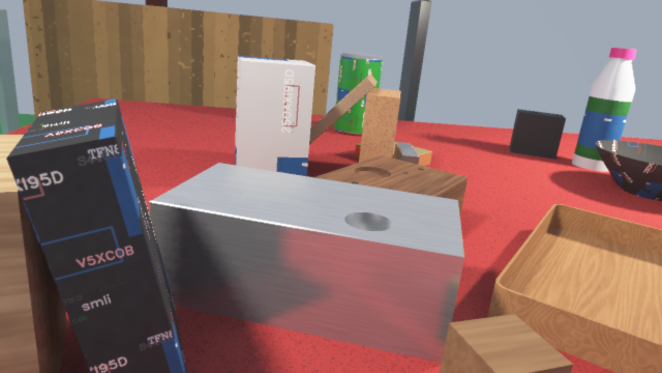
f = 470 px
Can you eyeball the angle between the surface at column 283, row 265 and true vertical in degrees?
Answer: 0°
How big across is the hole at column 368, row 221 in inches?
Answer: 1.0 inches
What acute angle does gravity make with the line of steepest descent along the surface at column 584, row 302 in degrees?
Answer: 90°
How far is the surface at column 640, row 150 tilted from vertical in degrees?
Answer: 33°
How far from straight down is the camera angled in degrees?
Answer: 72°
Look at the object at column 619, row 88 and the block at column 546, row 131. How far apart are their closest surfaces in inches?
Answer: 0.9 inches
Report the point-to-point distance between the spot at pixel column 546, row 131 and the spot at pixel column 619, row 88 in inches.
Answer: 4.3 inches
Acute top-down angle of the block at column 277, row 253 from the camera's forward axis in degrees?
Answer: 79°
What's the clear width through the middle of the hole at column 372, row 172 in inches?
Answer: 1.2 inches
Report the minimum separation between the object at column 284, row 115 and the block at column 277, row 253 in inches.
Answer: 4.6 inches
